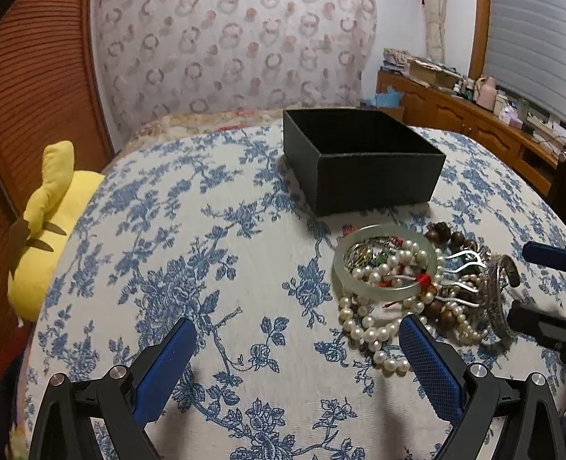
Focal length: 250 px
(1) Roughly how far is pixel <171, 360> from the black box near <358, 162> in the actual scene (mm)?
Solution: ~172 millimeters.
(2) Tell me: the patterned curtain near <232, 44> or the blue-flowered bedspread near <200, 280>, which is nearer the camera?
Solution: The blue-flowered bedspread.
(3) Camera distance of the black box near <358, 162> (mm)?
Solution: ~177 millimeters.
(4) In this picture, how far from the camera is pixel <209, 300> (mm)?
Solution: ~154 millimeters.
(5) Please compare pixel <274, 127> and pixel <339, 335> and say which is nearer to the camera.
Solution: Pixel <339, 335>.
